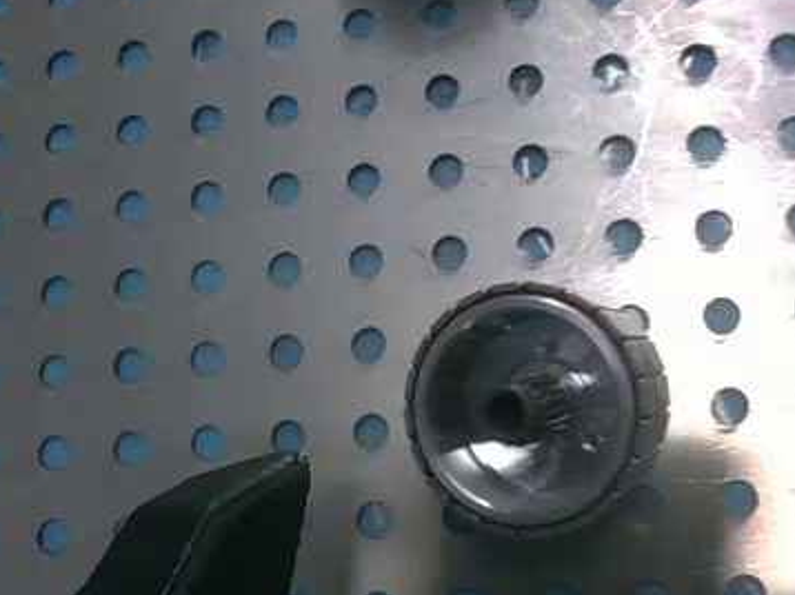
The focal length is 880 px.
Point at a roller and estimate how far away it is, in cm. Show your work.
Location: (536, 405)
Edges: (417, 353), (644, 466)
Span in pixels = √((644 - 417)² + (466 - 353)²) = 254 px
True span ≈ 3.6 cm
Depth = focal length · true span / span in pixels = 880 · 3.6 / 254 = 12.5 cm
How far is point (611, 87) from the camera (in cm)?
15.1
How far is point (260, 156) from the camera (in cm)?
15.9
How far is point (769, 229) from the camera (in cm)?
14.3
